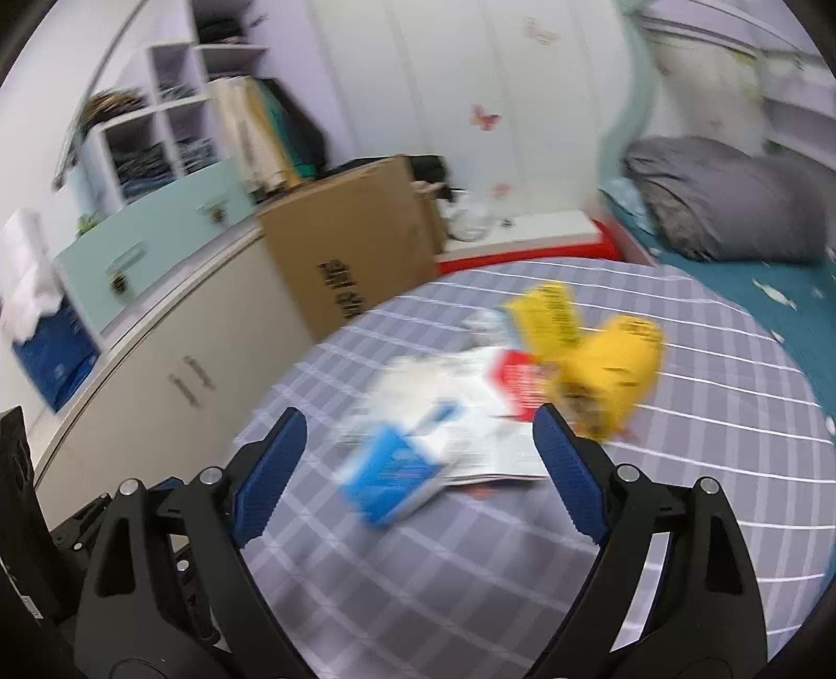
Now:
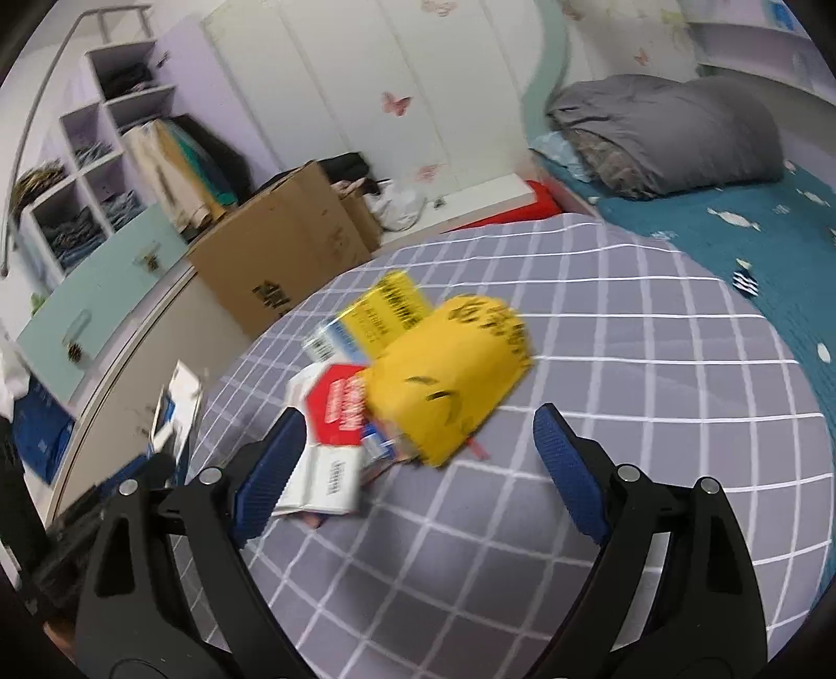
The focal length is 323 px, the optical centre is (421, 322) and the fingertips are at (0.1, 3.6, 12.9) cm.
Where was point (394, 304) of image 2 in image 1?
[549, 309]
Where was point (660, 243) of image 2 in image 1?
[736, 305]
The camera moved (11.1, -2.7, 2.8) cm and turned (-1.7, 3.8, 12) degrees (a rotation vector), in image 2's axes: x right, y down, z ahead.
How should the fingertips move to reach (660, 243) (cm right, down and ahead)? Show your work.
Same point in image 1: (736, 305)
Lens distortion: too large to triangulate
Estimated depth ≈ 20.9 cm
Right of the camera ≈ 20.0 cm
Down from the camera ≈ -6.6 cm
Offset = (right, down, depth) − fingertips = (20.0, -6.6, 20.9) − (0.1, 3.6, 12.9) = (19.9, -10.2, 8.0) cm
Is that point where the fingertips would close? no
